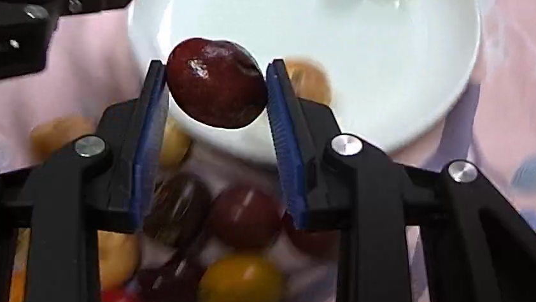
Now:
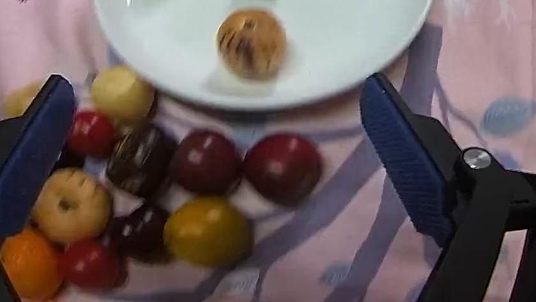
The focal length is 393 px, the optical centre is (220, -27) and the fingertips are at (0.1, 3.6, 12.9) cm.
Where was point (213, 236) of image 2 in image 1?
[253, 293]
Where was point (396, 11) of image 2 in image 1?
[441, 66]
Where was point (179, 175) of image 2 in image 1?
[218, 228]
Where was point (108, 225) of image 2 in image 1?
[135, 275]
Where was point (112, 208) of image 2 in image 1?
[140, 259]
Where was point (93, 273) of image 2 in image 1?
out of view
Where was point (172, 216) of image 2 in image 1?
[210, 269]
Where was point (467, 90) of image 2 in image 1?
[501, 146]
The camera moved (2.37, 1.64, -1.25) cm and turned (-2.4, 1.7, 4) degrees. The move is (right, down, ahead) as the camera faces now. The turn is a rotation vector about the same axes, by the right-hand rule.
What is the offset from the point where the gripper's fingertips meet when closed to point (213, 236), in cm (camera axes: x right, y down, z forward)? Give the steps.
Same point in image 1: (253, 293)
Lens distortion: too large to triangulate
Depth: about 15.1 cm
Right of the camera: about -0.3 cm
Down from the camera: about 12.1 cm
Offset = (right, down, depth) - fingertips = (-0.3, 12.1, 15.1) - (0.1, 3.6, 12.9) = (-0.4, 8.5, 2.2) cm
Between the fingers? no
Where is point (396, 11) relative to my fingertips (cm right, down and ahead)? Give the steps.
Same point in image 1: (441, 66)
Lens distortion: too large to triangulate
Depth: about 24.6 cm
Right of the camera: about 11.9 cm
Down from the camera: about 2.6 cm
Offset = (right, down, depth) - fingertips = (11.9, 2.6, 24.6) - (0.1, 3.6, 12.9) = (11.8, -1.0, 11.7) cm
Between the fingers? no
